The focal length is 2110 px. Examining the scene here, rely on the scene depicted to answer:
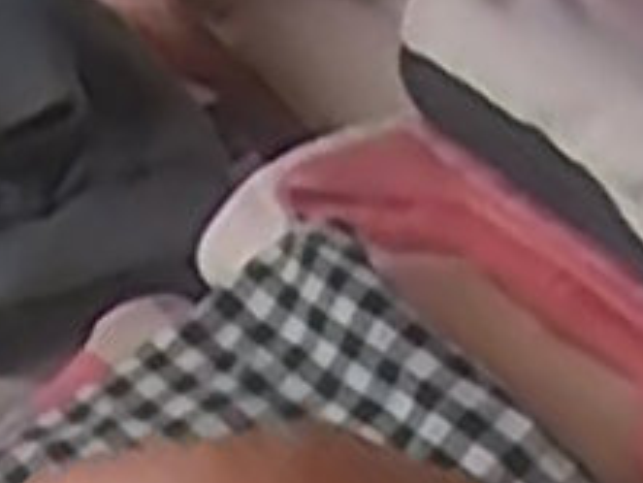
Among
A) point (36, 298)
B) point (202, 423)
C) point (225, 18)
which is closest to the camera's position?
point (202, 423)

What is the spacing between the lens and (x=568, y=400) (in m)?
0.672

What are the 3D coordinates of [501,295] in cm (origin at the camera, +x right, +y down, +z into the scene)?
(6.0, 1.8, 70.2)

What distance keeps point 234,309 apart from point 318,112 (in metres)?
0.316

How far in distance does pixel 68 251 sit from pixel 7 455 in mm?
170

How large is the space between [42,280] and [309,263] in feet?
0.588

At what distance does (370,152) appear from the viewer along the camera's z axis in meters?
0.744

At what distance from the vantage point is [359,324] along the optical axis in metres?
0.657

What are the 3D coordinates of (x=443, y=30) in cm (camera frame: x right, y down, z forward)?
(4.0, -6.9, 68.6)

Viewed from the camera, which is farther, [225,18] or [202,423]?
[225,18]

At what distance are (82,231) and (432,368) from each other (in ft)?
0.759

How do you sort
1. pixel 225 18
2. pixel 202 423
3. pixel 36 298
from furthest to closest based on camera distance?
pixel 225 18 → pixel 36 298 → pixel 202 423

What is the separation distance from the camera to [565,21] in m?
0.670

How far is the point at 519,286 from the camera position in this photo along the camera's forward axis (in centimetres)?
69.9

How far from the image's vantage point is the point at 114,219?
833 mm

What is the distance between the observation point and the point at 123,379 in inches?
27.08

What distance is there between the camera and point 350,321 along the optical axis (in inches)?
25.97

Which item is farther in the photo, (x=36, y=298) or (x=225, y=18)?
(x=225, y=18)

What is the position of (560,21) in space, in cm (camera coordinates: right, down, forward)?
(7.6, -7.0, 66.9)

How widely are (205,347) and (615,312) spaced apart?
0.437 feet

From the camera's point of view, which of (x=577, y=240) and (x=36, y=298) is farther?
(x=36, y=298)

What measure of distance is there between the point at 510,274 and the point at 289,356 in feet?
0.269

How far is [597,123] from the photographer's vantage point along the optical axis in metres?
0.643
